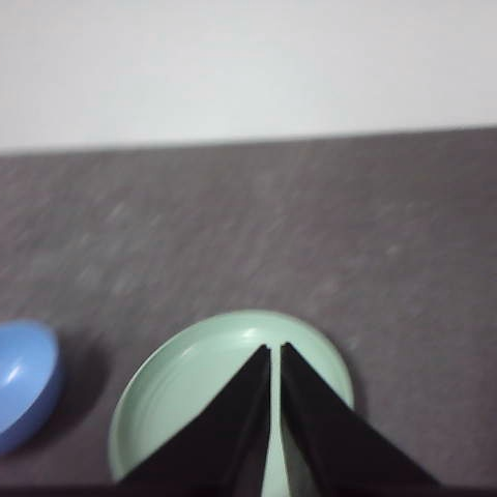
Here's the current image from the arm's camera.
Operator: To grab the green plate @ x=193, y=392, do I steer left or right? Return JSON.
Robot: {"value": "left"}
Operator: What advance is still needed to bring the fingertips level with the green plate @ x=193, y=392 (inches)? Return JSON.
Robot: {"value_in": 9.6}
